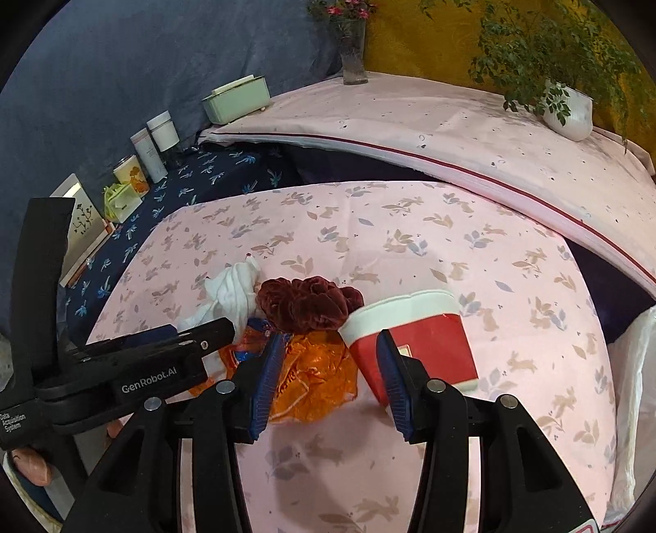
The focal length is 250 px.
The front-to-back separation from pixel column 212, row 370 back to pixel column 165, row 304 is 10 centimeters.
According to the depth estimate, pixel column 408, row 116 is 42 centimeters from the camera.
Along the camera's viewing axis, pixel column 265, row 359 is 10 centimeters out.
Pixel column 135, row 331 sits 25 centimeters from the camera.
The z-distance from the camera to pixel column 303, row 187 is 36 centimeters.
